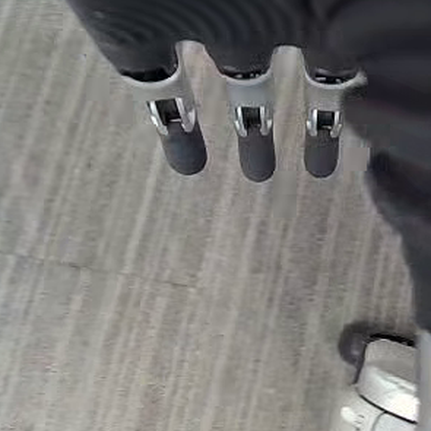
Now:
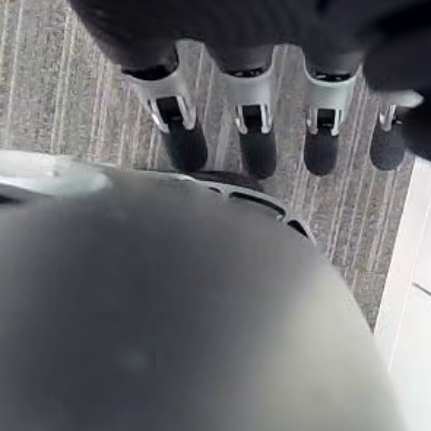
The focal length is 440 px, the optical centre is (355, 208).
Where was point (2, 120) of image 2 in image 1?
[283, 240]
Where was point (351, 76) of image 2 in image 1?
on the gripper
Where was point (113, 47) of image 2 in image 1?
on the gripper
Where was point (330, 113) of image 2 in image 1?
on the gripper
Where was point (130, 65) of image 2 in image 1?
on the gripper
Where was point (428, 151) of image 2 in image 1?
on the gripper
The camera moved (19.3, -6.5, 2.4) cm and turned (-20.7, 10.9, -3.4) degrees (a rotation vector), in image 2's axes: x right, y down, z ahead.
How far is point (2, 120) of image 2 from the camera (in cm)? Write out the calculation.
In image 1: (283, 240)
Lens distortion: small
Without the rotation = (283, 240) rotated by (20.7, -10.9, 3.4) degrees = (190, 67)
Parallax in x = 190 - 2 = 188 px
Pixels from centre = 190 - 355 = -165 px
Depth = (focal length * move right - pixels from centre * move ahead) / parallax = (440 * 19.3 - (-165) * 2.4) / 188 = (8492 - (-396)) / 188 = 8888 / 188 = 47.3 cm
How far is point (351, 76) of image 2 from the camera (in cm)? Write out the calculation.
In image 1: it moves with the camera, so can't triangulate
Estimated depth: about 15.2 cm
